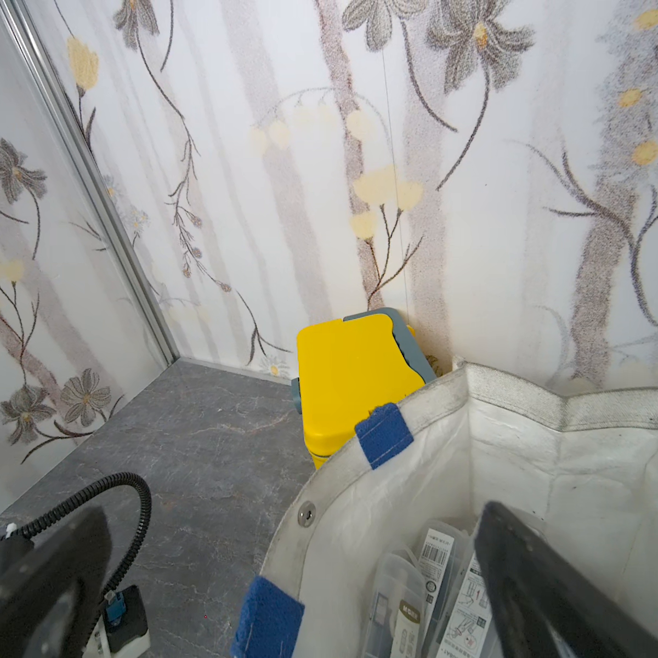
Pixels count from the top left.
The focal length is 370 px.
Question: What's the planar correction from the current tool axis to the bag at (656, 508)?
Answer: 23.3cm right; 11.7cm down

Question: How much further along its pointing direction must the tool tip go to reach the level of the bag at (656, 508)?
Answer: About 9.9cm

